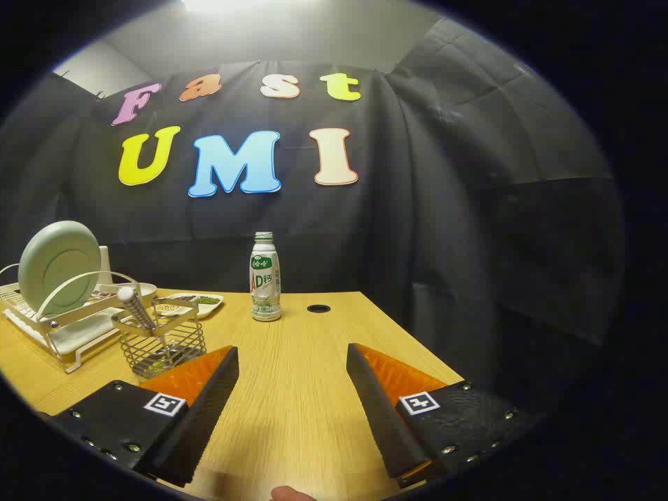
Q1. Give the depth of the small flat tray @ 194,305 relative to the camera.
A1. about 0.216 metres

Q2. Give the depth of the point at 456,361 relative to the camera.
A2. about 0.562 metres

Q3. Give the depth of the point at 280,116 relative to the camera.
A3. about 0.747 metres

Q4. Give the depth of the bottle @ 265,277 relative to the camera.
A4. about 0.409 metres

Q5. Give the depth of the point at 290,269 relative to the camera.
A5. about 0.760 metres

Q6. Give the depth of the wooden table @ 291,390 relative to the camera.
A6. about 0.192 metres

